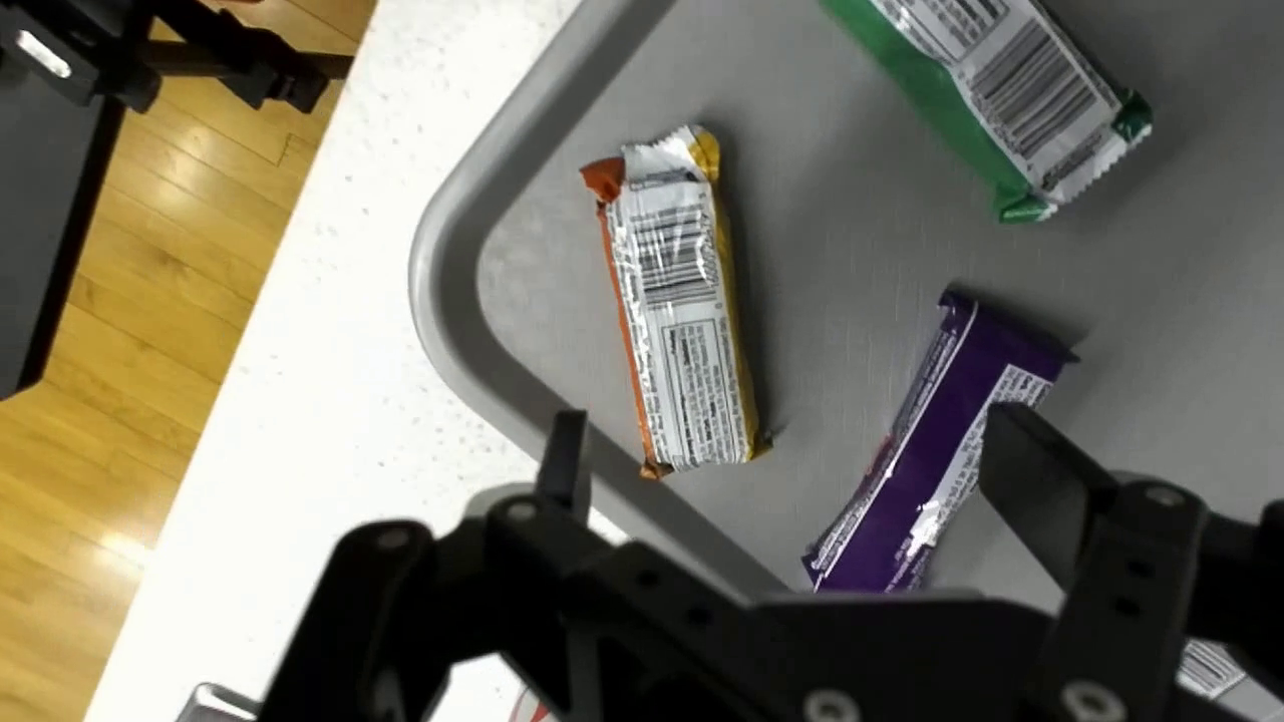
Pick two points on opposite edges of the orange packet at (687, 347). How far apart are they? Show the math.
Real size ≈ 11.4 cm
Edges: (646, 143), (711, 463)
Apparent size = √((711 - 646)² + (463 - 143)²) = 327 px
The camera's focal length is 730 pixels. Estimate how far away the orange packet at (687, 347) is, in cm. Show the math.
Depth = focal length · real size / apparent size = 730 · 11.4 / 327 = 25.4 cm
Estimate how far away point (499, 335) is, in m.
0.279
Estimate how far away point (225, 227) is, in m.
1.188
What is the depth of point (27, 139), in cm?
30.7
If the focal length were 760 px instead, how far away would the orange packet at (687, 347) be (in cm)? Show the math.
Depth = focal length · real size / apparent size = 760 · 11.4 / 327 = 26.5 cm
